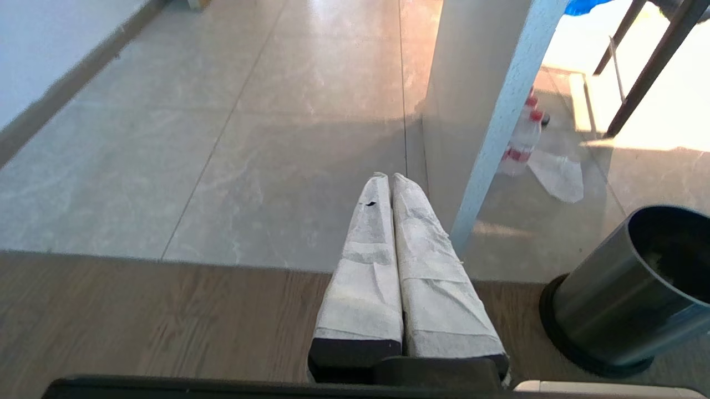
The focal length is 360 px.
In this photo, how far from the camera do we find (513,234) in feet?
3.12

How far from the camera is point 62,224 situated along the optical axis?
0.94m

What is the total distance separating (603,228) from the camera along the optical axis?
3.178 ft

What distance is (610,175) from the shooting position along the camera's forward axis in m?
1.10

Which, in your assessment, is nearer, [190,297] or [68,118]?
[190,297]

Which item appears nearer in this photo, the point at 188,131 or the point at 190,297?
the point at 190,297

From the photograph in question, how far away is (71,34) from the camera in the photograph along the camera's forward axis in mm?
1303

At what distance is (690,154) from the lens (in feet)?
3.88

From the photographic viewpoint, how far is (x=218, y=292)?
822 mm

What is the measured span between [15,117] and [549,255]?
1.61m

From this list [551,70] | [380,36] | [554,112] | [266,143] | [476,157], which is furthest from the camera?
[380,36]

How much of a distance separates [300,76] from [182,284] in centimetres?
94.0

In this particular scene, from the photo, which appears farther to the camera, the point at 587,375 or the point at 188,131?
the point at 188,131

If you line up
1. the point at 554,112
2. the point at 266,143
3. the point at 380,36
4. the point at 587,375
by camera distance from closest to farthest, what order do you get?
the point at 587,375
the point at 266,143
the point at 554,112
the point at 380,36

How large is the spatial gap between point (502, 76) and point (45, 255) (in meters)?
1.07

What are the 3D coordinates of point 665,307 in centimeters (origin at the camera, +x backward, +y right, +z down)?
(-53.9, 47.2, 15.6)

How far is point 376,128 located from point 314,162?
264 millimetres

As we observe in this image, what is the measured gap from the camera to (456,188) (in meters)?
0.72

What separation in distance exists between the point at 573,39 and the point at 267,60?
143.5 centimetres

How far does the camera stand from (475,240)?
0.93 meters

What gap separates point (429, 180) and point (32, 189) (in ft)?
3.69

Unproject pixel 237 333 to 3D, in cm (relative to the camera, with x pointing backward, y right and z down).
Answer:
(-76.1, -24.7, 27.3)

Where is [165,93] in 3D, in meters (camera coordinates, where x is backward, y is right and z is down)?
(-1.336, -0.701, -0.416)
